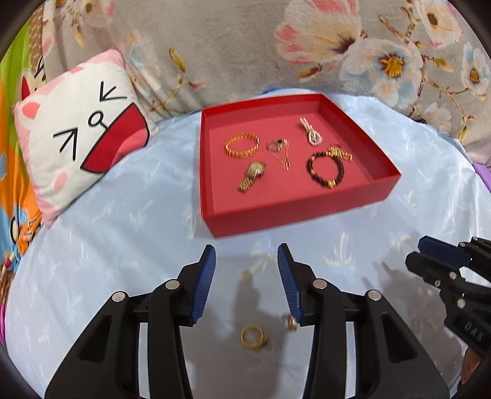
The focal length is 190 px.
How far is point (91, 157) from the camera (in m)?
0.28
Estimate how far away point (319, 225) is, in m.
0.20
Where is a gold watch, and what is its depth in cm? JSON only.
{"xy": [252, 176], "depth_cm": 24.7}
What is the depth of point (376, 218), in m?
0.20
